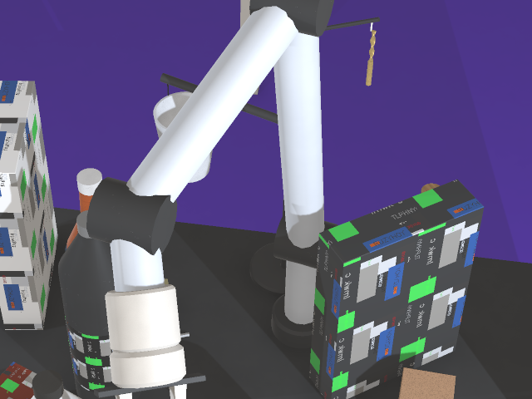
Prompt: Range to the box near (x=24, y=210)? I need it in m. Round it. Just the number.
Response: 1.5

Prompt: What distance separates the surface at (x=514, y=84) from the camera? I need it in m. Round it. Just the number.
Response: 3.5

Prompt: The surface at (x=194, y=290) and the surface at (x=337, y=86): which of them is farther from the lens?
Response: surface at (x=337, y=86)

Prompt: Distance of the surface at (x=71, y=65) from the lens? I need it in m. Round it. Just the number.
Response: 3.5

